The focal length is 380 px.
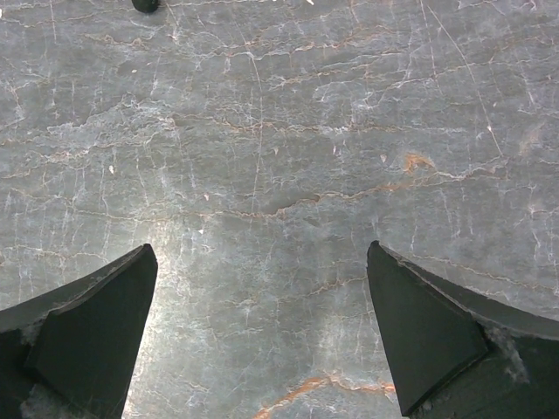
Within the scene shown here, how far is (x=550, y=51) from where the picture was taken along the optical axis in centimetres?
26.0

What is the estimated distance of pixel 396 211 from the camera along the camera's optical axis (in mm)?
254

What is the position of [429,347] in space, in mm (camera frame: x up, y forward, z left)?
(-35, 97, -38)

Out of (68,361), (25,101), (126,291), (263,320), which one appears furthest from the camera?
(25,101)

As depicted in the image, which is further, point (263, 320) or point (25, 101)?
point (25, 101)

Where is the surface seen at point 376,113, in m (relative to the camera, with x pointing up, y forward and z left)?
(0.066, 0.261, -0.066)

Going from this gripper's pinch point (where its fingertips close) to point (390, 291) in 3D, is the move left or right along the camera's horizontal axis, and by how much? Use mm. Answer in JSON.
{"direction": "right", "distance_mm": 44}

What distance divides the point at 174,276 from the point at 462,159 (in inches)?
8.26

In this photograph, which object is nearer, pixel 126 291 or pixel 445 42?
pixel 126 291

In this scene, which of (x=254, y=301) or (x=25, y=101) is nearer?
(x=254, y=301)

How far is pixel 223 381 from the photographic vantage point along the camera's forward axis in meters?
0.25

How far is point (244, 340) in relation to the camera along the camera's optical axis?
250mm

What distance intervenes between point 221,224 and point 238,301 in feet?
0.17

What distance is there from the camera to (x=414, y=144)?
0.847 ft

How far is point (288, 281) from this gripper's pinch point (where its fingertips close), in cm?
10.9

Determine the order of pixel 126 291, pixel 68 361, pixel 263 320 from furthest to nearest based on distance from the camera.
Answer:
1. pixel 263 320
2. pixel 126 291
3. pixel 68 361

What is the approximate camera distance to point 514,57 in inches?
10.28

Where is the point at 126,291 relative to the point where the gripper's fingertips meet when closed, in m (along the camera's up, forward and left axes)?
(-0.008, -0.034, 0.040)

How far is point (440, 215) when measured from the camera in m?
0.25

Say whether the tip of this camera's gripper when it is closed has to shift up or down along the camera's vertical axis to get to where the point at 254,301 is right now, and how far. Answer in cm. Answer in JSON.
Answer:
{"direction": "down", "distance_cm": 4.4}

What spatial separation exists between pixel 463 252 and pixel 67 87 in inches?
11.92

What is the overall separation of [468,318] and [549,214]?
8.56 inches

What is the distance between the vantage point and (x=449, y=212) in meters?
0.25

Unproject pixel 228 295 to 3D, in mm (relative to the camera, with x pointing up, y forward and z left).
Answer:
(-58, 253, 35)

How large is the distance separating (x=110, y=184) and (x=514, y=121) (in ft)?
0.92

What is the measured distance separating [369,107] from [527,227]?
5.08 inches

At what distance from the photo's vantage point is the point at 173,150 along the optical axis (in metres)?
0.27
